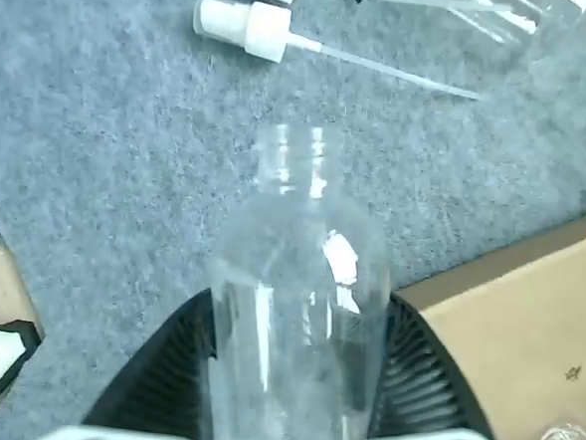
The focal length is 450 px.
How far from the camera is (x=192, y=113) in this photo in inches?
8.56

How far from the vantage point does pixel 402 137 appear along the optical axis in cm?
22.5

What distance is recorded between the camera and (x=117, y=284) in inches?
8.70

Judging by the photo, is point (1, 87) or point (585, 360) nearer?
point (1, 87)

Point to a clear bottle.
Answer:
(293, 228)

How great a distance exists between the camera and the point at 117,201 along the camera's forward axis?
219 mm

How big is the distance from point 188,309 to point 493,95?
0.631 feet

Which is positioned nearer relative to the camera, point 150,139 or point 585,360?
point 150,139

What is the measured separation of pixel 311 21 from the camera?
0.714 ft

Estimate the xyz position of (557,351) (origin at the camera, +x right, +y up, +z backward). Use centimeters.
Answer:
(14.3, -7.1, -23.6)

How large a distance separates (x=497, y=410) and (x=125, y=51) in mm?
261

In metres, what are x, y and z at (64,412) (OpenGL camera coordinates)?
(-0.110, -0.093, -0.223)

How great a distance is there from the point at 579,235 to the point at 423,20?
12.7 cm

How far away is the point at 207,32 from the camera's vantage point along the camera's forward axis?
20.7 centimetres

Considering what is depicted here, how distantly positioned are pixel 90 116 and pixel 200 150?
5.2cm

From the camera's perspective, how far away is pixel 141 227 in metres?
0.220

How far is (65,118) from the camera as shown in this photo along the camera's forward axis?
0.703 ft
